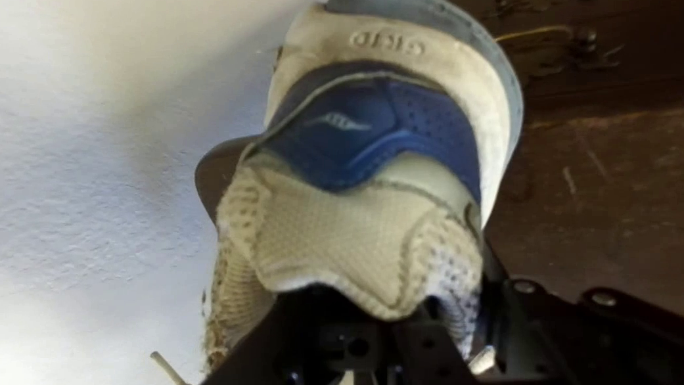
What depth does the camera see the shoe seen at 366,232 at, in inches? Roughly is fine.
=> 4 inches, roughly.
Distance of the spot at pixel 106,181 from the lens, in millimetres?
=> 469 millimetres, roughly.
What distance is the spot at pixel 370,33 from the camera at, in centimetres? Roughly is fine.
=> About 14 centimetres.
